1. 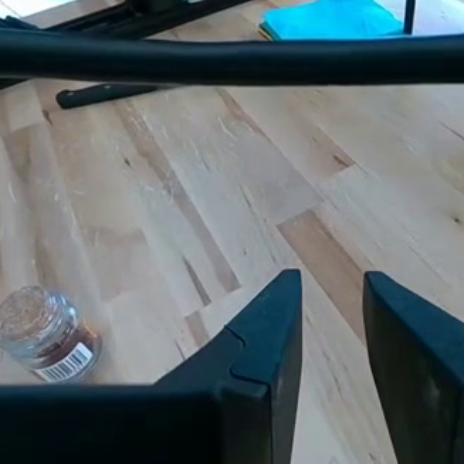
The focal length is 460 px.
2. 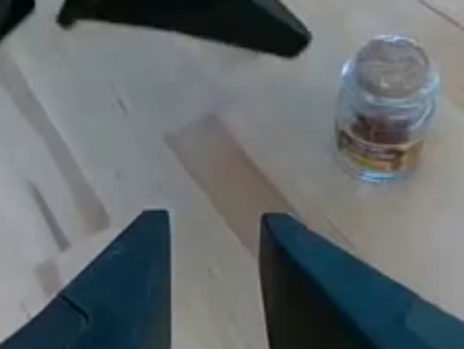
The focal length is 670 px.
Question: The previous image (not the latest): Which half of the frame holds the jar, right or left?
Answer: left

